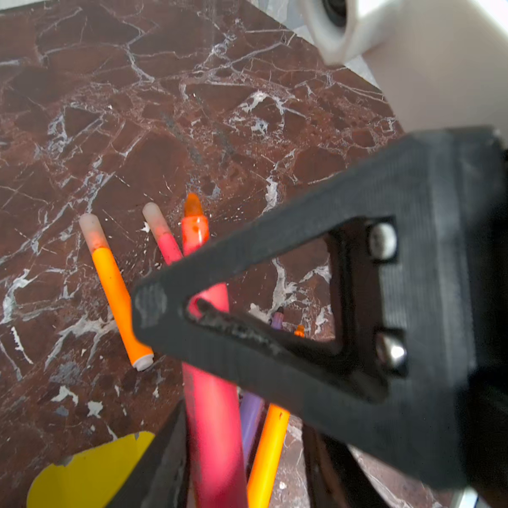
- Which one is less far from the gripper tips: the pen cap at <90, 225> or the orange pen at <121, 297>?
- The orange pen
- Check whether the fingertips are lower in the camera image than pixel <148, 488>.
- No
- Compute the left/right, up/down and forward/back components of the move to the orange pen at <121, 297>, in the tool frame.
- Left 9.7 cm; down 4.1 cm; forward 12.4 cm
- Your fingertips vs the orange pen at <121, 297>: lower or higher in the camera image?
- Lower
